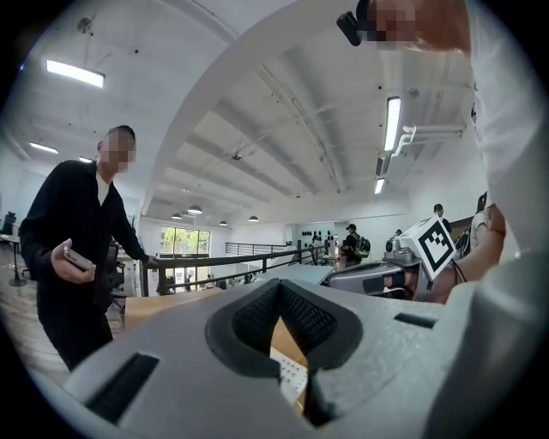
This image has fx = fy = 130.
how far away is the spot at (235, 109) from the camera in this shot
~200.2 cm
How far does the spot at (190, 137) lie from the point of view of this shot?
~258.5 cm
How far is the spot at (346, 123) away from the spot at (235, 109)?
~219.1 cm
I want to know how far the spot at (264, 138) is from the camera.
~281.6 cm
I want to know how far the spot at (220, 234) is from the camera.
~634.9 cm
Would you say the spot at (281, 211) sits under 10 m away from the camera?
yes
